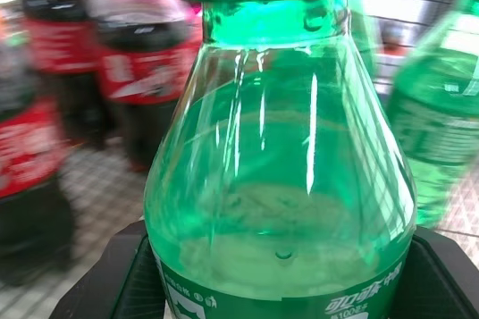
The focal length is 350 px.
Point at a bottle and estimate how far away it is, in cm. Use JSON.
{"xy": [293, 301], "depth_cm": 6.1}
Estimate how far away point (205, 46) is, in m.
0.069
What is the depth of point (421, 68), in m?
0.185
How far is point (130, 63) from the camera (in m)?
0.219
